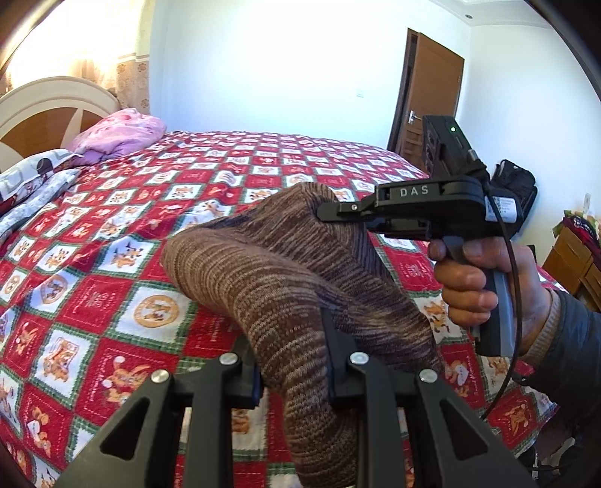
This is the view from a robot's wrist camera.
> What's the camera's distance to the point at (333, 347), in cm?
About 9.1cm.
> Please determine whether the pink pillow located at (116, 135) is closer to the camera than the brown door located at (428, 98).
Yes.
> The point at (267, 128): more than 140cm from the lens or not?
Yes.
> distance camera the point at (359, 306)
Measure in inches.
About 6.5in.
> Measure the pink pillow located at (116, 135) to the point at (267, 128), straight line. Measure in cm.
About 160.5cm.
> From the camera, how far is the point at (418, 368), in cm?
About 14.2cm.
